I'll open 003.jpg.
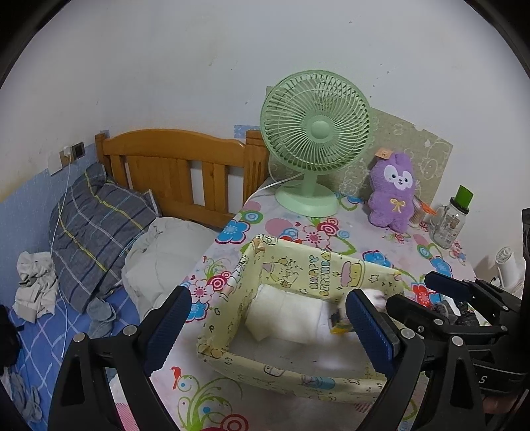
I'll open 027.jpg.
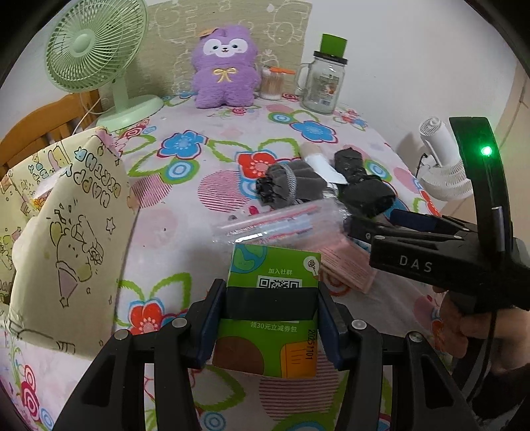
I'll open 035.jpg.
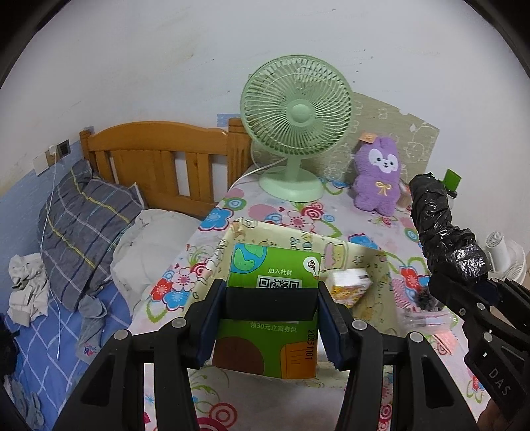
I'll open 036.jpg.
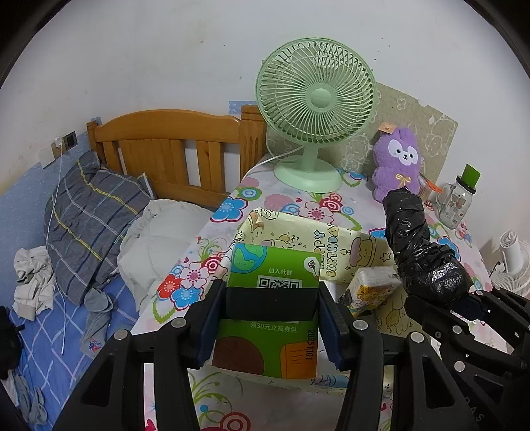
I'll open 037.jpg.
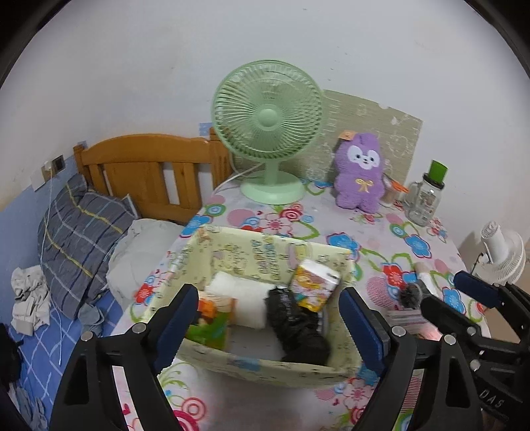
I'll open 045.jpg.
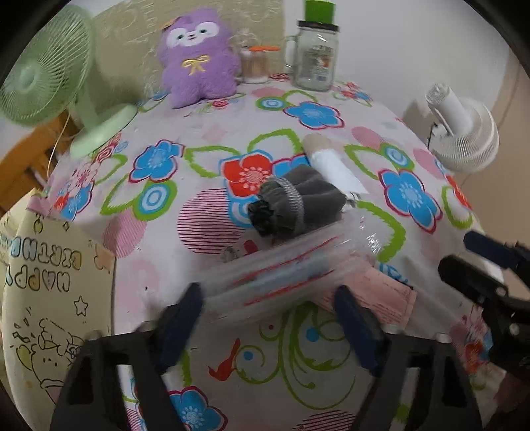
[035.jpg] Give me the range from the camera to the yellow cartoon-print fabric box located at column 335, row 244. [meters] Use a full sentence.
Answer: From where the picture was taken, the yellow cartoon-print fabric box located at column 335, row 244 is about 0.232 m away.
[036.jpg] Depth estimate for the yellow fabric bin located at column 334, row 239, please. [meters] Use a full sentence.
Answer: The scene depth at the yellow fabric bin located at column 334, row 239 is 0.210 m.
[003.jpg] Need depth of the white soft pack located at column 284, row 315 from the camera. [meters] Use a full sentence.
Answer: The white soft pack located at column 284, row 315 sits 0.233 m from the camera.
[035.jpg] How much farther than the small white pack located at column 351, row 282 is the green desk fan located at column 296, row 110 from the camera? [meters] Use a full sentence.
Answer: The difference in camera distance, the green desk fan located at column 296, row 110 minus the small white pack located at column 351, row 282, is 0.095 m.
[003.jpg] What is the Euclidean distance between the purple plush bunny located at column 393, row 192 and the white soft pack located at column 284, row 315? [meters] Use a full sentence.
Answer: The actual distance between the purple plush bunny located at column 393, row 192 and the white soft pack located at column 284, row 315 is close to 0.410 m.
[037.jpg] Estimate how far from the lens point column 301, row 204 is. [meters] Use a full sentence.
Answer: Seen from the camera, point column 301, row 204 lies at a depth of 0.493 m.
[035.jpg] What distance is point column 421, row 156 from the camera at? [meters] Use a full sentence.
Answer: The distance between the lens and point column 421, row 156 is 0.463 m.
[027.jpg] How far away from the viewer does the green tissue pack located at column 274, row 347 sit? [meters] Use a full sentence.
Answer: The distance from the camera to the green tissue pack located at column 274, row 347 is 0.089 m.
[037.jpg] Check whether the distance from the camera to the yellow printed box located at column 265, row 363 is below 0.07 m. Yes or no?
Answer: No
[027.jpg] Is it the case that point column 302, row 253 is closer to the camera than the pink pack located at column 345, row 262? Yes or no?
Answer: Yes
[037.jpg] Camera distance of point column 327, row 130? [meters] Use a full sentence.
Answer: From where the picture was taken, point column 327, row 130 is about 0.510 m away.
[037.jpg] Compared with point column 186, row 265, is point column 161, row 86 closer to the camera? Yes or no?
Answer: No
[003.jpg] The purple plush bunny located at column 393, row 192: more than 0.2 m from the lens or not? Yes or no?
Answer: Yes
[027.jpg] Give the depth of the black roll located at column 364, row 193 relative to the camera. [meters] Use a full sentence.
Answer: Looking through the camera, the black roll located at column 364, row 193 is about 0.179 m away.
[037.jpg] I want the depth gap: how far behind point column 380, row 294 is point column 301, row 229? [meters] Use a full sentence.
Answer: How much farther point column 301, row 229 is than point column 380, row 294 from the camera: 0.124 m.
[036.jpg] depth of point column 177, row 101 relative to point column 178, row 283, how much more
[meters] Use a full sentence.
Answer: Taking point column 178, row 283 as the reference, point column 177, row 101 is farther away by 0.285 m.
